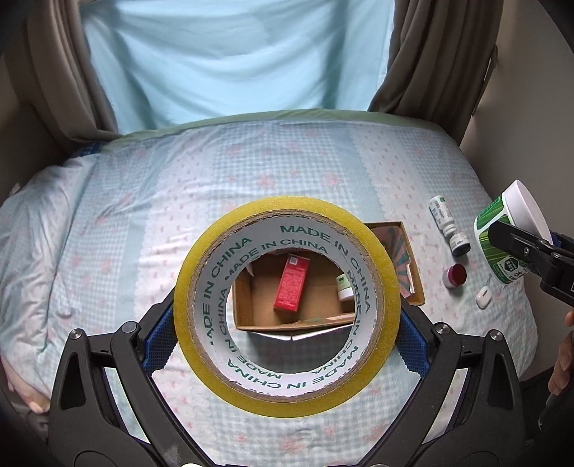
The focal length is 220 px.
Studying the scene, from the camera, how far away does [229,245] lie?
0.305 feet

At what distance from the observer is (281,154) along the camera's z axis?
599mm

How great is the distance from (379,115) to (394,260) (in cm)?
59.8

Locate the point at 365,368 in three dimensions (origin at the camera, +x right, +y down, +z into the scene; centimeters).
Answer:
(3.0, 5.7, 6.8)

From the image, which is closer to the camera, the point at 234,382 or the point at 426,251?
the point at 234,382

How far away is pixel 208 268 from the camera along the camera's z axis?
0.09 metres

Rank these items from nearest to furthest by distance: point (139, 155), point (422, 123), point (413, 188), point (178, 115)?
point (413, 188)
point (139, 155)
point (422, 123)
point (178, 115)

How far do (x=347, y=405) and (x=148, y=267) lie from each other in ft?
1.66

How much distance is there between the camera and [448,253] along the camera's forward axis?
0.45 meters

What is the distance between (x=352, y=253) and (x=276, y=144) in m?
0.58

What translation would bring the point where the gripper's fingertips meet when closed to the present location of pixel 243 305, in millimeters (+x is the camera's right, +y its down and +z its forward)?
(-72, 103, 207)

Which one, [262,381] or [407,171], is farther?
[407,171]

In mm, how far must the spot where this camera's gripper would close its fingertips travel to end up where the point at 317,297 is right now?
302

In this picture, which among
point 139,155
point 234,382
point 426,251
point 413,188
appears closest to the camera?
point 234,382

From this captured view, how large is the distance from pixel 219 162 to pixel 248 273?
0.34 m

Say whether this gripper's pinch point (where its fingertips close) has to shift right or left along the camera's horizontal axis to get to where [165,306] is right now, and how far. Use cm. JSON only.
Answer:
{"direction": "left", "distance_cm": 5.4}

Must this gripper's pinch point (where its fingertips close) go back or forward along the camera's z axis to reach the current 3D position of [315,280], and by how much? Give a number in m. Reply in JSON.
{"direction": "forward", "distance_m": 0.291}

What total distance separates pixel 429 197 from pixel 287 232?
1.944ft

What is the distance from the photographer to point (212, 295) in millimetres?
93

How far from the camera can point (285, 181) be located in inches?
21.65

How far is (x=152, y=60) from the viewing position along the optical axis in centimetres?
60.4

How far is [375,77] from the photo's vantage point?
794 millimetres

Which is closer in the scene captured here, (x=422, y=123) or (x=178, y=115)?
(x=422, y=123)

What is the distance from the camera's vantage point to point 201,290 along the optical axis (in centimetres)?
8.8

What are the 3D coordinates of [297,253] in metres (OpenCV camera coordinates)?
(0.020, 0.066, 0.448)

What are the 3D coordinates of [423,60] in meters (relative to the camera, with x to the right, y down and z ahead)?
(0.477, -0.565, 0.511)

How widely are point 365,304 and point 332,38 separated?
3.119 feet
